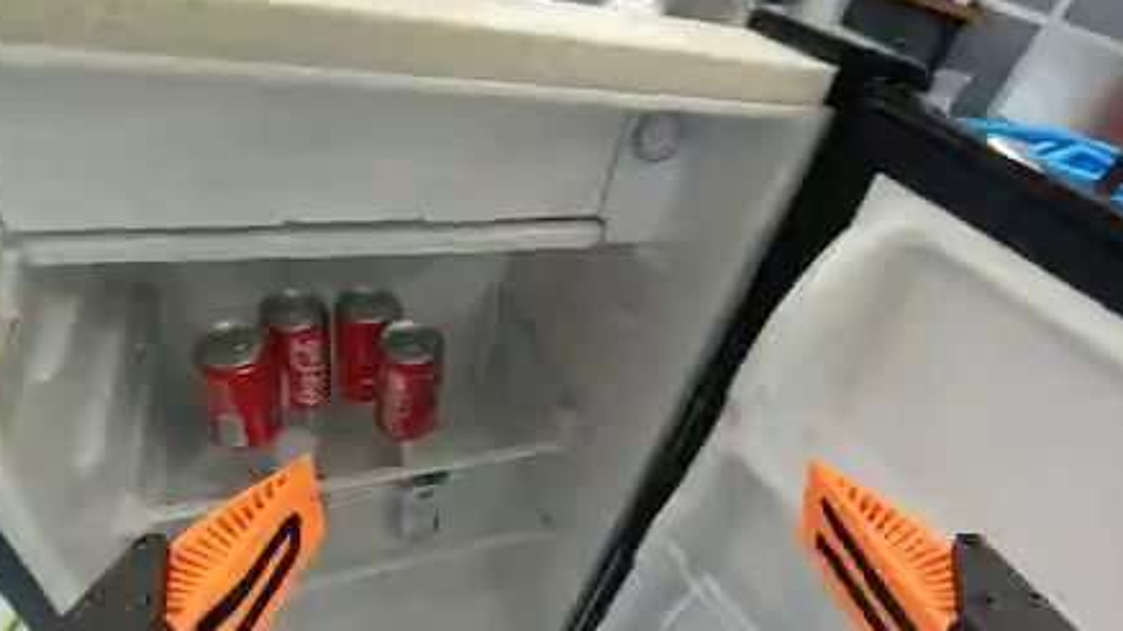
To slip past the red can at pixel (367,311) without contact, should the gripper travel along the right or left part of the frame?
Answer:
right
To tow the door-rack can at pixel (237,368) toward the nearer side edge of the picture, do you pull it left?
Answer:
yes
If x were measured rightward from the left edge, which of the door-rack can at pixel (237,368) and the image centre would have the higher x, the object or the centre?
Answer:
the centre
Compared with the left side of the image, does the right side show more or less of the red can at pixel (367,311)?
Answer:
less
